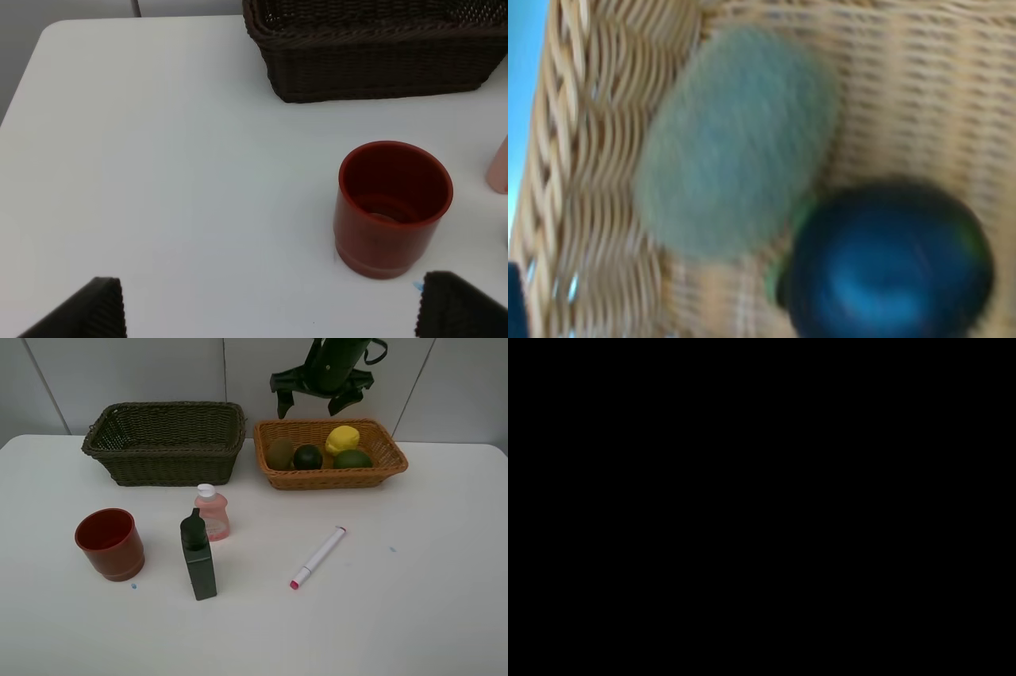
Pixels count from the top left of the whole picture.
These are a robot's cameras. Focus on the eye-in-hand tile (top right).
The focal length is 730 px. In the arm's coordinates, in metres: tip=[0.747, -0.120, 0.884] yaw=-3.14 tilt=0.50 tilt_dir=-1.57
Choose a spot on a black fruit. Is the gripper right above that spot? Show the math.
Black fruit: pixel (888, 277)
Where the gripper would land: (800, 246)
Offset right in the picture ~ 0.024 m
Offset up in the picture ~ -0.007 m
Picture right, in the arm's axes = (cos(yaw), sin(yaw)) = (cos(-3.14), sin(-3.14)) = (-1.000, -0.002)
Picture up, in the arm's axes = (-sin(yaw), cos(yaw)) = (0.002, -1.000)
Move = offset right * picture right + offset up * picture up = 0.024 * (-1.000, -0.002) + (-0.007) * (0.002, -1.000) = (-0.024, 0.007) m
New position = tip + move = (0.747, -0.120) + (-0.024, 0.007) = (0.723, -0.113) m
Distance to move = sqrt((-0.024)**2 + 0.007**2) = 0.025 m
Lined up (within 0.02 m)? 0.025 >= 0.02, so no
